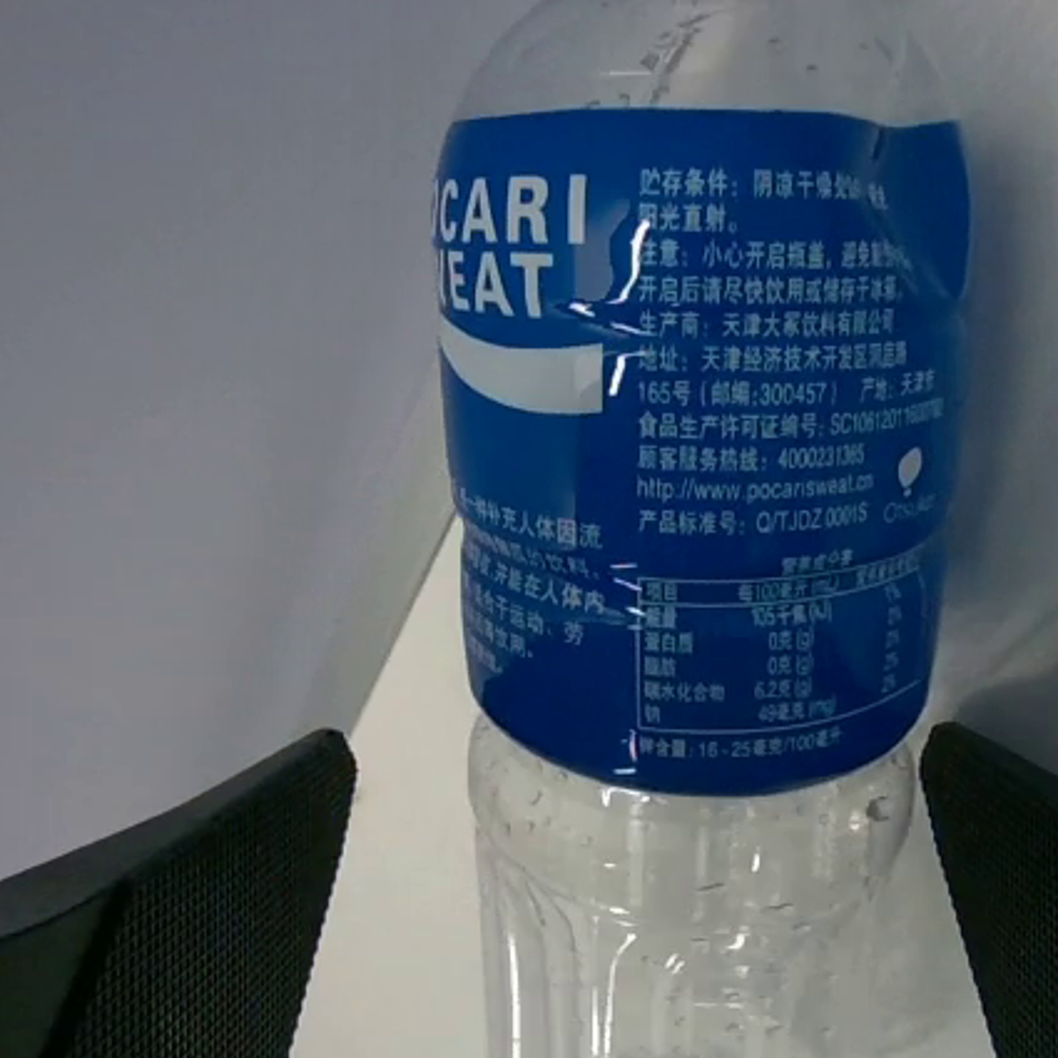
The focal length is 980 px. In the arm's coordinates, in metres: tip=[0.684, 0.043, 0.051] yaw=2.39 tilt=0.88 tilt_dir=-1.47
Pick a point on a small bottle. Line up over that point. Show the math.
Small bottle: at (705, 230)
Spot straight below the gripper: (759, 672)
Error right in the image ≈ 0.031 m, ignoring height (the point only appears left of the landing spot because of the viewpoint)
Error up in the image ≈ 0.070 m
Image right, in the arm's axes = (cos(yaw), sin(yaw)) = (cos(2.39), sin(2.39)) = (-0.731, 0.683)
Image up, in the arm's axes = (-sin(yaw), cos(yaw)) = (-0.683, -0.731)
Move = error right * image right + error up * image up = 0.031 * (-0.731, 0.683) + 0.070 * (-0.683, -0.731) = (-0.070, -0.030) m
Goal = tip + move = (0.684, 0.043) + (-0.070, -0.030) = (0.614, 0.013) m
Distance to move = sqrt((-0.070)^2 + (-0.030)^2) = 0.076 m
Lined up before moving (within 0.02 m)? 0.076 >= 0.02, so no
